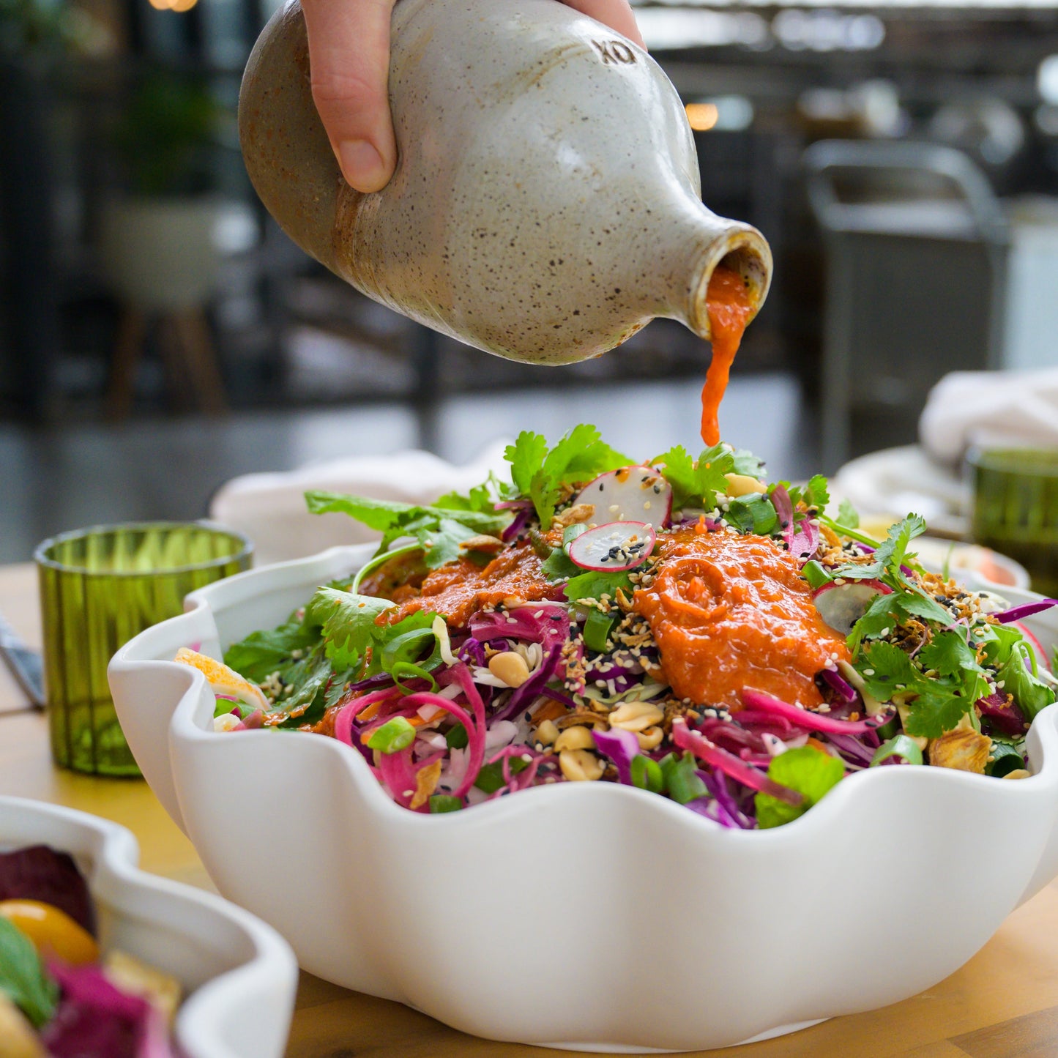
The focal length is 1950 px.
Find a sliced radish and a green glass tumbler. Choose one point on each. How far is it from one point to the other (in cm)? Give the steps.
Sliced radish: pixel (630, 496), depth ≈ 62.2 cm
Green glass tumbler: pixel (112, 615), depth ≈ 69.1 cm
Offset in the image plane ≈ 18.5 cm
Depth offset = 69.1 − 62.2 = 6.9 cm
Distance = √(offset in the image plane² + depth offset²) = √(18.5² + 6.9²) = 19.7 cm
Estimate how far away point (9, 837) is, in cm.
48.1
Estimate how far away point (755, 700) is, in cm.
54.7
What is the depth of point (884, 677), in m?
0.567
